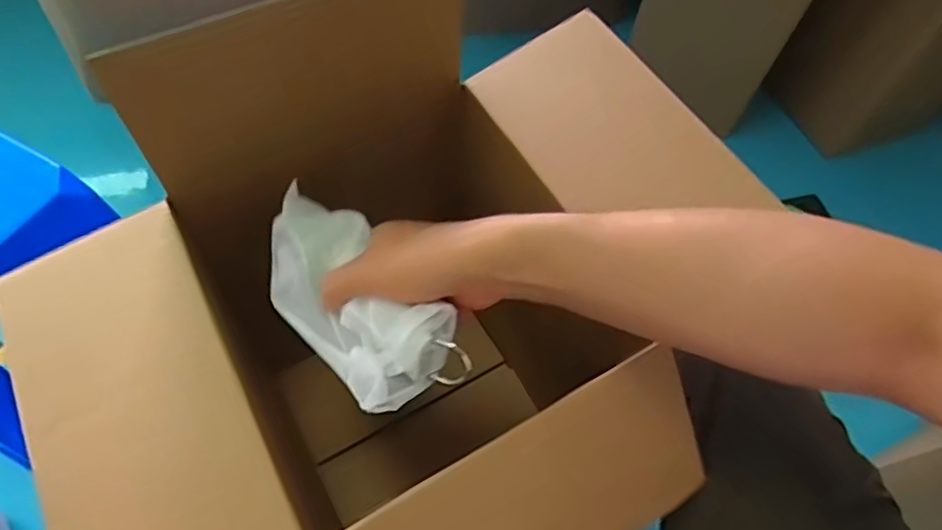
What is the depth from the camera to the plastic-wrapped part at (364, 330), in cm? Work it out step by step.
Edge pixels: (284, 194), (466, 379)
Real size across the view: about 18.5 cm
Size in the image = sqrt((466 - 284)^2 + (379 - 194)^2) = 260 px
Focal length: about 620 px
Depth = focal length * real size / size in the image = 620 * 18.5 / 260 = 44.1 cm
